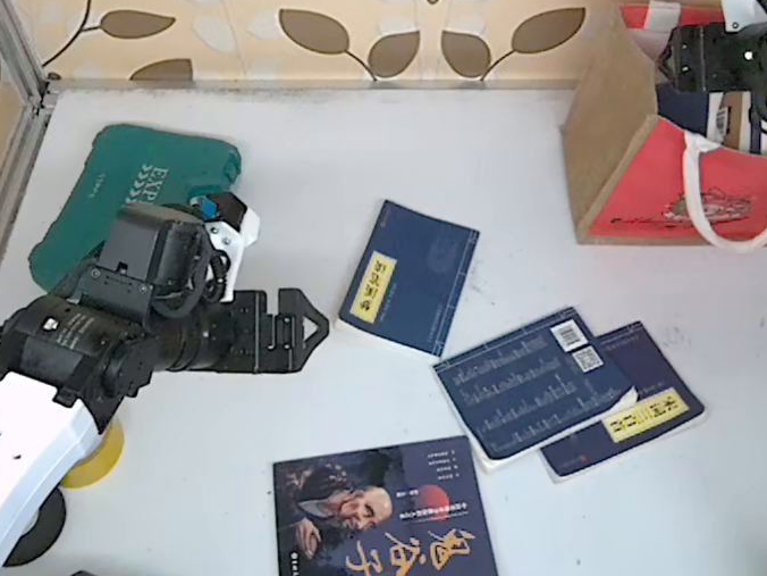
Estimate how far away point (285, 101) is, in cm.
121.0
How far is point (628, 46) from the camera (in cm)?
92.5
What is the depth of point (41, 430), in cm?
47.7
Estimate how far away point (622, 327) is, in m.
0.97
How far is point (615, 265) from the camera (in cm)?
102.7
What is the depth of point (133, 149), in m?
1.08
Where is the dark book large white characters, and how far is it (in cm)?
(352, 528), 82.2 cm
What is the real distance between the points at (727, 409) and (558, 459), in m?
0.20
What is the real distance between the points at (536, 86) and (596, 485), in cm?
58.8
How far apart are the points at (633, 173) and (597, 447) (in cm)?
29.7
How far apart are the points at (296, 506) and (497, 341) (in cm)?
28.4
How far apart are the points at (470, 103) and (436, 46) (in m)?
0.10
